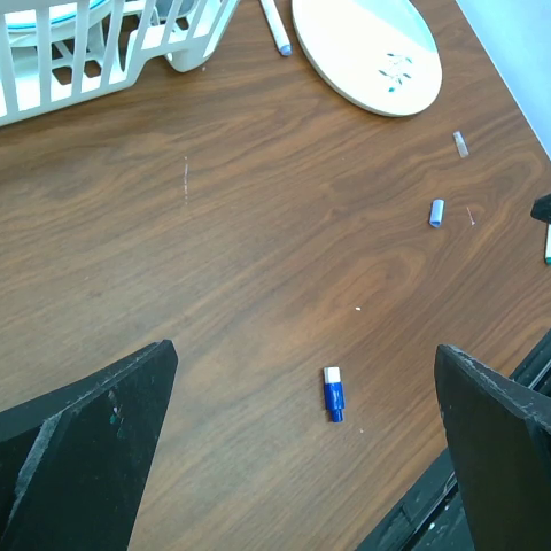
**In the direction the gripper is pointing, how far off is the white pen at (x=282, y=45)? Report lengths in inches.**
~16.2 inches

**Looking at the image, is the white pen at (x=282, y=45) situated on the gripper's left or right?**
left

